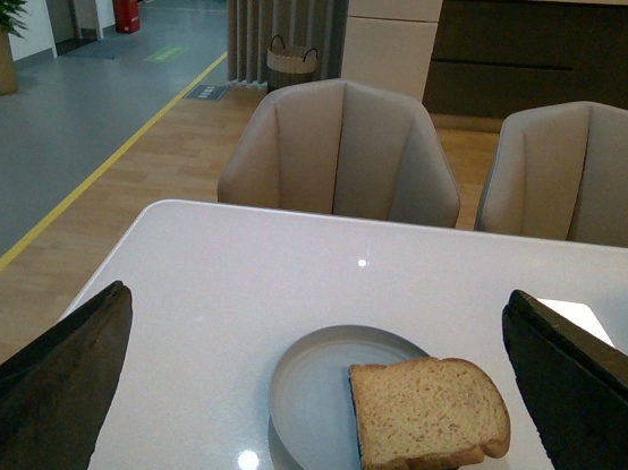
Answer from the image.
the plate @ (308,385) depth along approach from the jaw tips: 25.1 centimetres
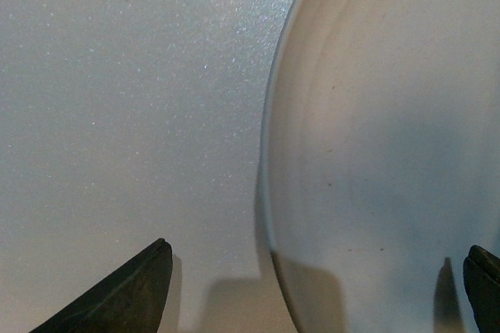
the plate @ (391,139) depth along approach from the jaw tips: 2.6 centimetres
